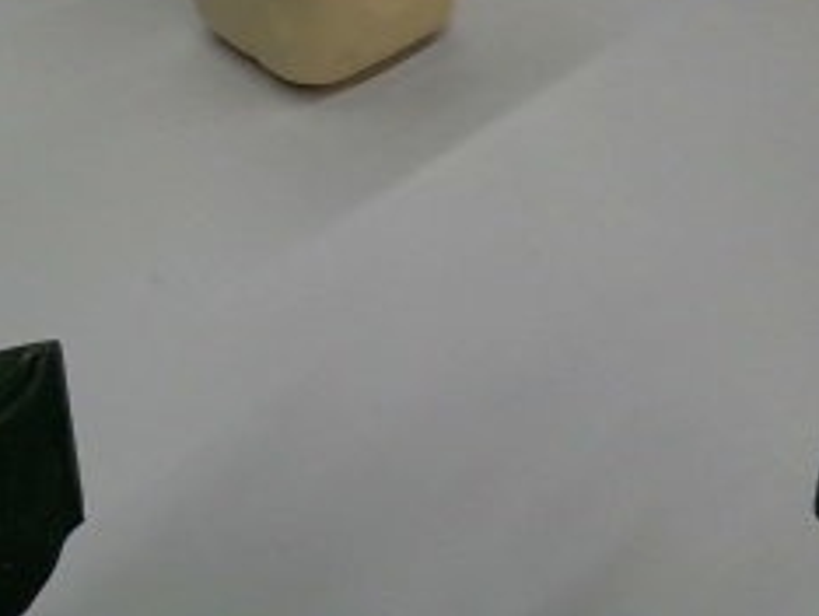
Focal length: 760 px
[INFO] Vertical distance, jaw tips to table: 0.075 m
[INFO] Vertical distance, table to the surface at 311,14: 0.033 m
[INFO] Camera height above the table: 0.167 m
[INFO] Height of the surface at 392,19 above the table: 0.021 m
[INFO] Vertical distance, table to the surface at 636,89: 0.000 m
